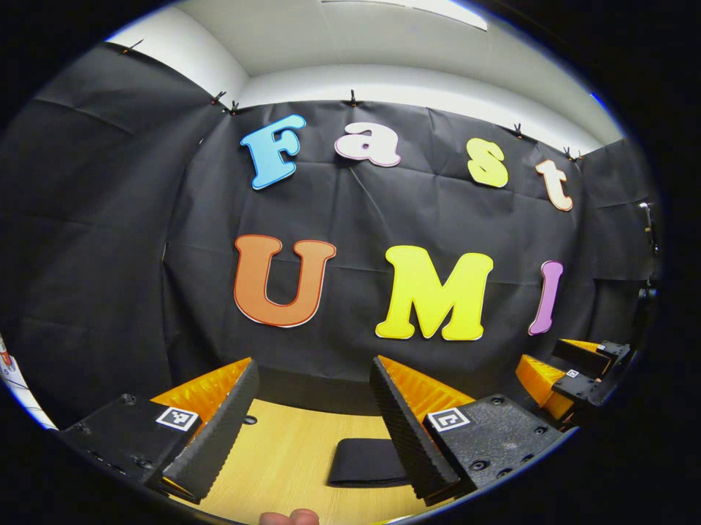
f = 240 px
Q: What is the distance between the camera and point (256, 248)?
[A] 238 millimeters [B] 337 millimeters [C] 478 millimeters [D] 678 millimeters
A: D
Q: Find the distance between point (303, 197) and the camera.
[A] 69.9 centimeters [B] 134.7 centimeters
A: A
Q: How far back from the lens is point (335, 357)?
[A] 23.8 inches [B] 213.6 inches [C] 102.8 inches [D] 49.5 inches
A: A
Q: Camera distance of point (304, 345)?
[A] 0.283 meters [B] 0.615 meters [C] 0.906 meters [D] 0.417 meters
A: B
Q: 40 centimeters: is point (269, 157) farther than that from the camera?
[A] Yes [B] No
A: A
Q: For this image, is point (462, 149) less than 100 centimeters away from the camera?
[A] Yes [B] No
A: A
